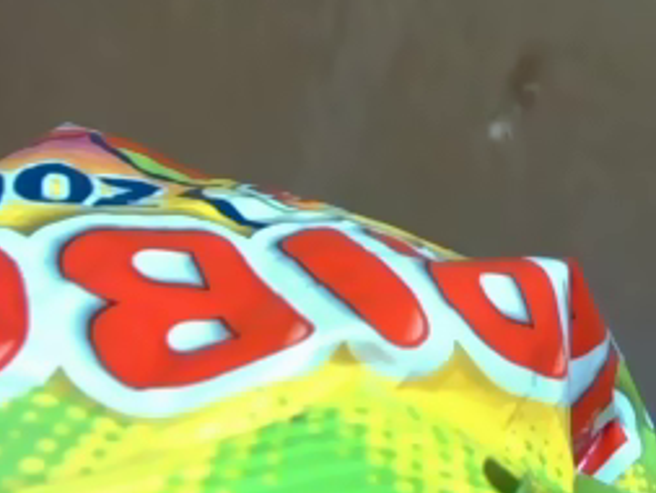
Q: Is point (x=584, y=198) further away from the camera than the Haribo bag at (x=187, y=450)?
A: Yep
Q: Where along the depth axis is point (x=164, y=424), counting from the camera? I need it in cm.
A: 6.4 cm
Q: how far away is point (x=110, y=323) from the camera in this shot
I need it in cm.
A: 6.9 cm
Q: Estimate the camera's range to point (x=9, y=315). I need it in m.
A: 0.068 m
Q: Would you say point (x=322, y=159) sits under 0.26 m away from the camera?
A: Yep
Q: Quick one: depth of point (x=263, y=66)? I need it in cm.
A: 20.9 cm
